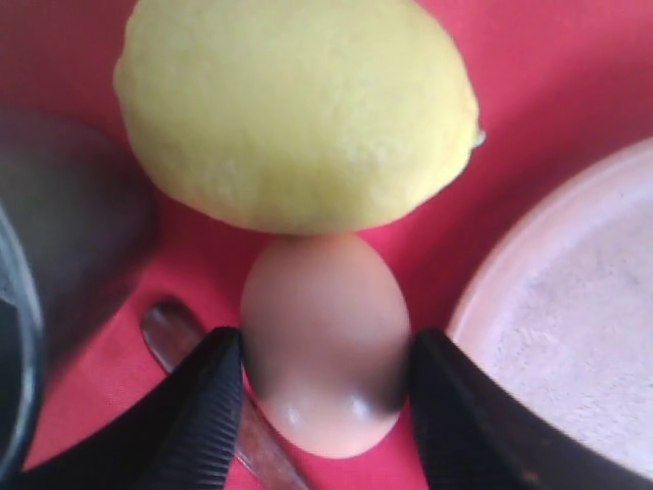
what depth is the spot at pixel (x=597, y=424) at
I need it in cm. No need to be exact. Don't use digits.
Fourteen centimetres
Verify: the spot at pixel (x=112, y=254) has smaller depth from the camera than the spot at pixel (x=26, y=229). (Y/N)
N
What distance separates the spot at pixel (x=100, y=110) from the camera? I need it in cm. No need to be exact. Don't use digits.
Thirteen centimetres
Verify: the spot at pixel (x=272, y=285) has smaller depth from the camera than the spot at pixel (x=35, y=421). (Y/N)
N
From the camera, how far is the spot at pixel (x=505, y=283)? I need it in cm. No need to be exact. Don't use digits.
Thirteen centimetres
